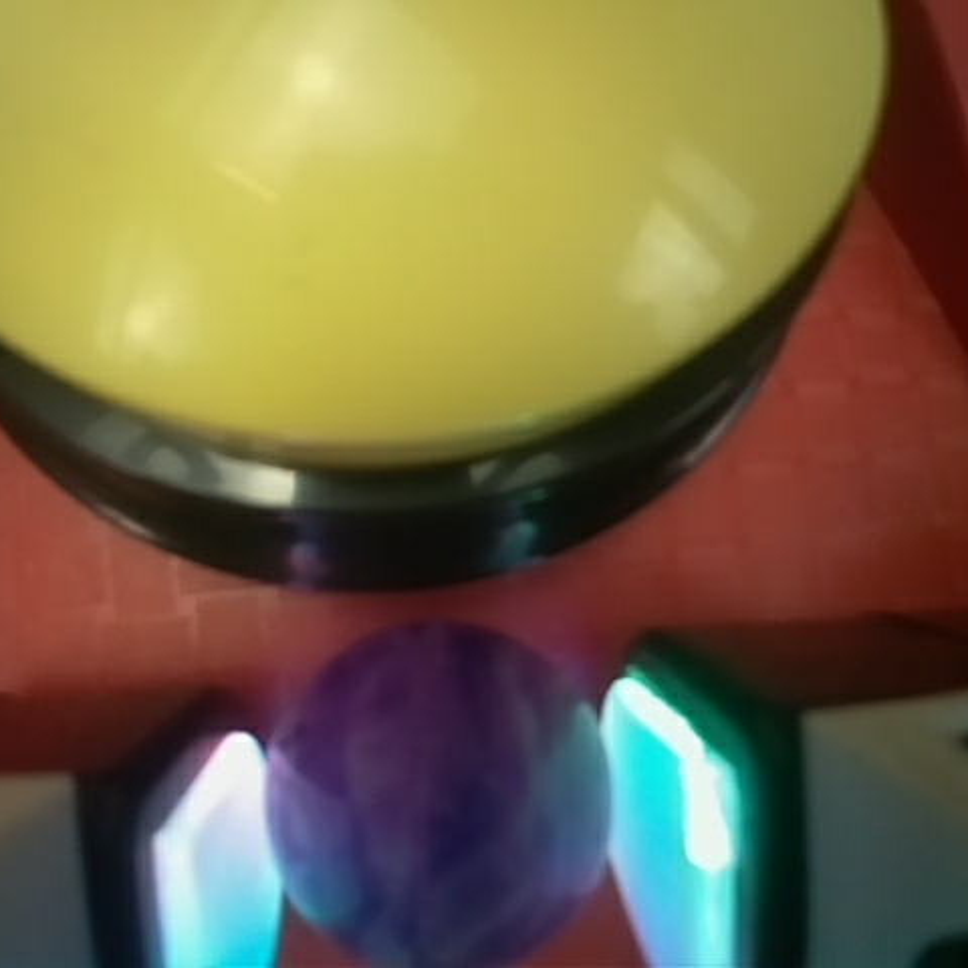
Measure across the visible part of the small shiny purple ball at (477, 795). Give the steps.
Physical size ≈ 2.4 cm
Opposite edges: (269, 795), (608, 795)
Apparent size = 608 − 269 = 339 px
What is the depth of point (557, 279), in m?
0.035
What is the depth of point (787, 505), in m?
0.071
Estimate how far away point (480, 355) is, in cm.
3.5
